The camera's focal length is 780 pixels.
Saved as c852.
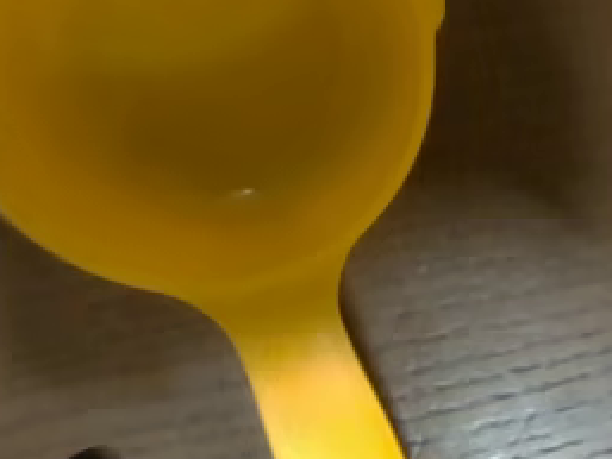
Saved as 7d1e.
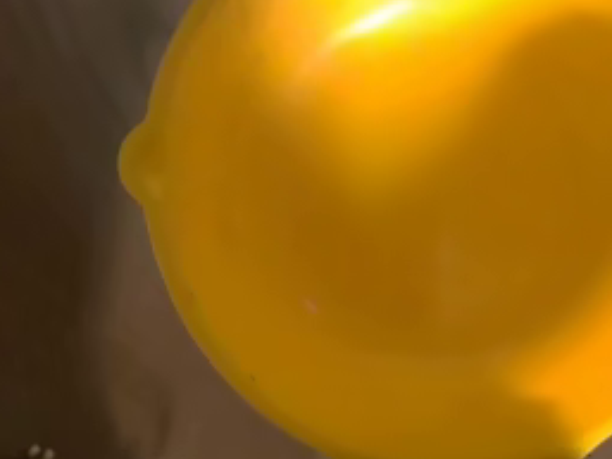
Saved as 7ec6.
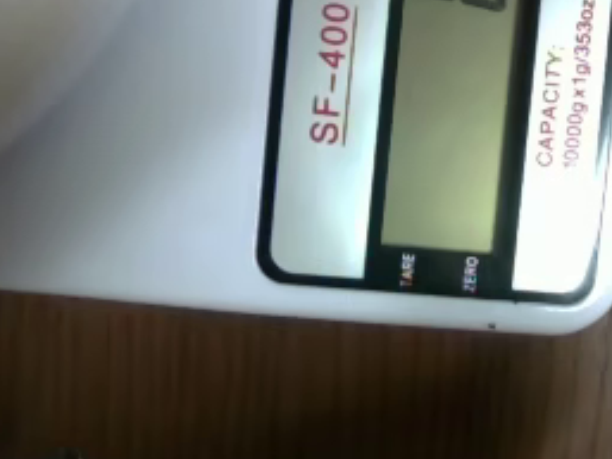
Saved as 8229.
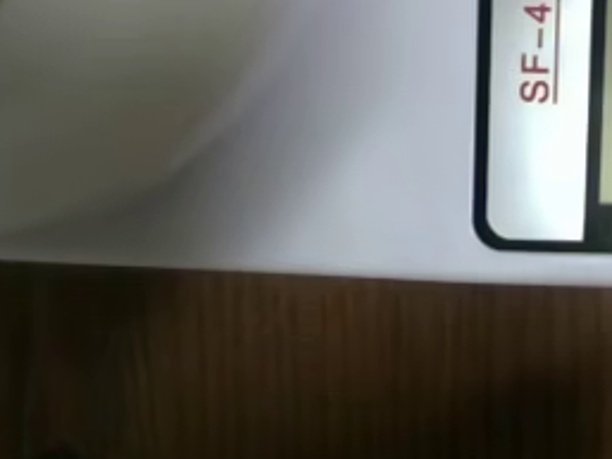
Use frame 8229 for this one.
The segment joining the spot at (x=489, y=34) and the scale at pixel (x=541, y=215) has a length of 1 inch.
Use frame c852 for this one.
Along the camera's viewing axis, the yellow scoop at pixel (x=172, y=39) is 5 inches out.
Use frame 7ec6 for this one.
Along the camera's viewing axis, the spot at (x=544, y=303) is 5 inches out.
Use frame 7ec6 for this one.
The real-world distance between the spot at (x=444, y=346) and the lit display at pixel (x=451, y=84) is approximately 2 inches.
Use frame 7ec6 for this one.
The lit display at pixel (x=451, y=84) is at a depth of 5 inches.
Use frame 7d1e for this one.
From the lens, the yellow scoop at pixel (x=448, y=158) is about 4 inches away.
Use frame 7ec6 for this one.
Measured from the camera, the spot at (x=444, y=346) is 6 inches away.
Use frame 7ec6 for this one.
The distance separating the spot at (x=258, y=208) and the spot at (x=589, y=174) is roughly 2 inches.
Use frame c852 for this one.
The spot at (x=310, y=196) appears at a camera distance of 5 inches.
